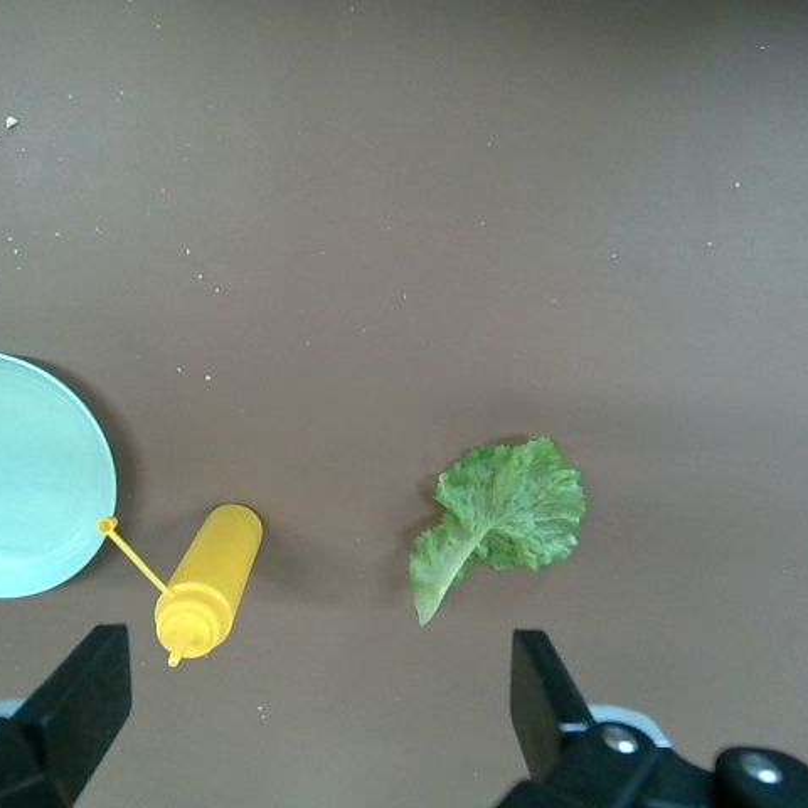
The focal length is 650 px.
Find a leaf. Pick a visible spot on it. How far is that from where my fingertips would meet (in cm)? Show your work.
Where the fingertips would meet: pixel (326, 644), depth ≈ 16.4 cm
Leaf: pixel (500, 514), depth ≈ 51.0 cm
Ahead = object depth − fingertip depth = 51.0 − 16.4 = 34.6 cm
Right of the fingertips ≈ 11.3 cm
Down from the fingertips ≈ 2.4 cm
Straight-line distance = √(ahead² + right² + down²) = √(34.6² + 11.3² + 2.4²) = 36.5 cm
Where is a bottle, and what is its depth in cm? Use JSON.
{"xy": [209, 581], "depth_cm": 39.8}
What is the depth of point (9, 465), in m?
0.512
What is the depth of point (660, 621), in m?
0.552
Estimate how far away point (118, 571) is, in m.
0.538
